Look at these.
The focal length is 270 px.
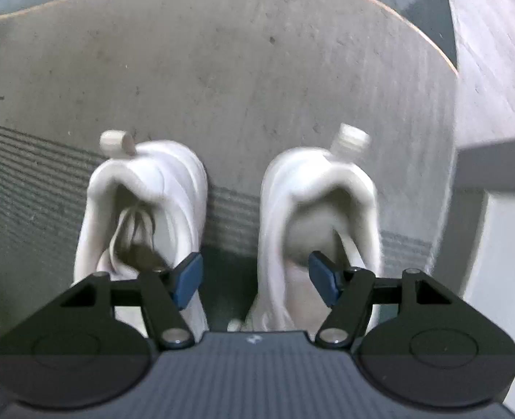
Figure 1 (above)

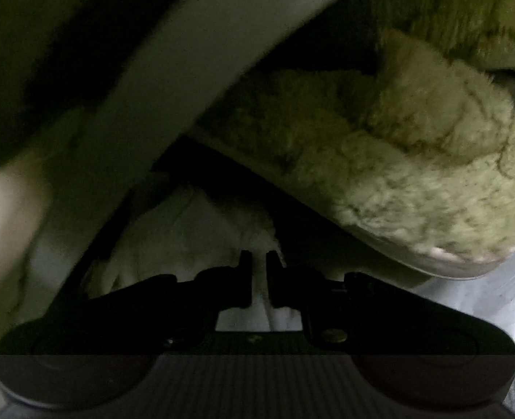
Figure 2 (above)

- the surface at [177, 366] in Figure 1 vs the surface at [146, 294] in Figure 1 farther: the surface at [146, 294] in Figure 1
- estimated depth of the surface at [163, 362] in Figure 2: 51 mm
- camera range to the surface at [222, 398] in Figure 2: 43 mm
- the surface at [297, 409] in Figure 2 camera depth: 40 mm
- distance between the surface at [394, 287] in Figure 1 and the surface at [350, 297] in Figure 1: 20 mm
